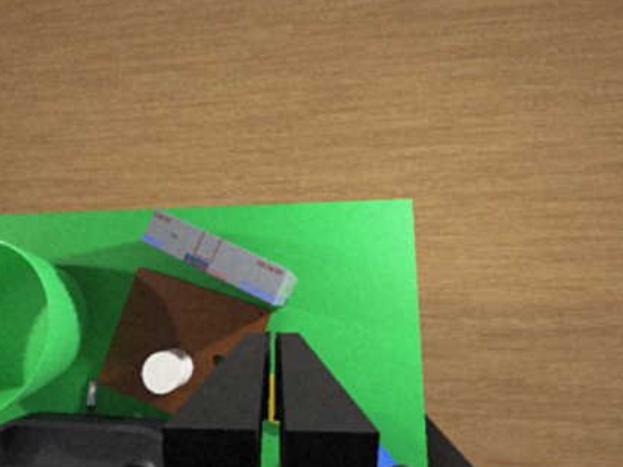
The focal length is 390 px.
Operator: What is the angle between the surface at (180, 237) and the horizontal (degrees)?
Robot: 0
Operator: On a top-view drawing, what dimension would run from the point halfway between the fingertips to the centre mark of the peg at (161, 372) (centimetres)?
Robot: 21
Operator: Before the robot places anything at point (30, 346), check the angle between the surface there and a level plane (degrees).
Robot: 0
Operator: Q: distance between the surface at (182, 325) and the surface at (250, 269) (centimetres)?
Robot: 18
